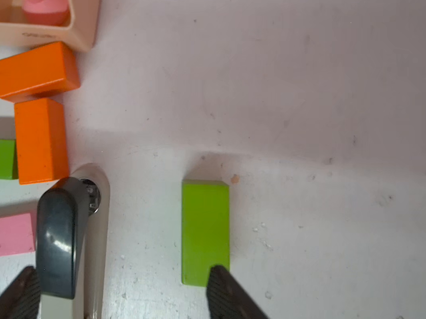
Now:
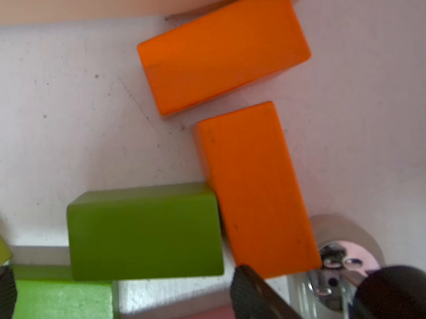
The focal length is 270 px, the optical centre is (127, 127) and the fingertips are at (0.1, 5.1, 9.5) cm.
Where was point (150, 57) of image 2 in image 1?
out of view
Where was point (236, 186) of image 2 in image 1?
[24, 137]
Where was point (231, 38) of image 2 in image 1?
[33, 64]
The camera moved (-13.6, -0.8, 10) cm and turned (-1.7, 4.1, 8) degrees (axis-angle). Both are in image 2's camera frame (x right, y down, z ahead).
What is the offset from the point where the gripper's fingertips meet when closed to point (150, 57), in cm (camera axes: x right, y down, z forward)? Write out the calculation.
Same point in image 1: out of view, so can't triangulate
Depth by eye ≈ 11.0 cm
Right of the camera ≈ 0.9 cm
Down from the camera ≈ -2.7 cm
From the fingertips = (right, down, depth) − fingertips = (0.9, -2.7, 11.0) − (0.1, 5.1, 9.5) = (0.8, -7.8, 1.5) cm
Would the fingertips close on that exact spot? no
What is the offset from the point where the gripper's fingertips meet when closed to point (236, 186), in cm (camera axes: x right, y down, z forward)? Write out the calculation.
Same point in image 1: (24, 137)
Lens distortion: small
Without the rotation = (24, 137) rotated by (1.7, -4.1, -8) degrees = (3, 145)
Shift in x = 3 − 236 = -233 px
Pixels from centre = 3 − 127 = -124 px
Depth = (focal length × move right − pixels from centre × move ahead) ÷ shift = (270 × (-13.6) − (-124) × 10) ÷ (-233) = (-3672 − (-1240)) ÷ (-233) = -2432 ÷ (-233) = 10.4 cm
Right of the camera ≈ 4.2 cm
Down from the camera ≈ 2.1 cm
From the fingertips = (right, down, depth) − fingertips = (4.2, 2.1, 10.4) − (0.1, 5.1, 9.5) = (4.1, -3.0, 0.9) cm
Would the fingertips close on that exact spot? no
